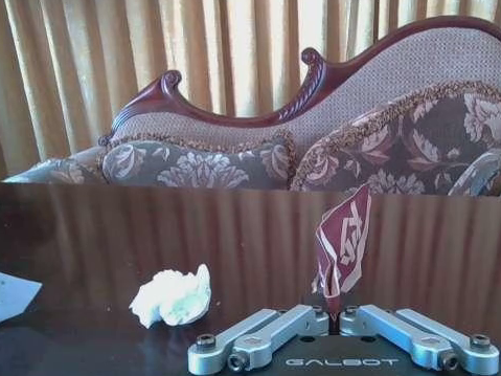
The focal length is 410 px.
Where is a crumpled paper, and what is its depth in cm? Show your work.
Location: (172, 295)
Edge pixels: (130, 304), (210, 292)
Apparent span = sqrt((210 - 130)**2 + (304 - 292)**2) = 81 px
Physical span ~ 4.7 cm
Depth = focal length * physical span / apparent span = 410 * 4.7 / 81 = 23.8 cm
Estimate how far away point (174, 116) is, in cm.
163.3
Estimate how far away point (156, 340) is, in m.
0.239
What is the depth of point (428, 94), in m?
1.312
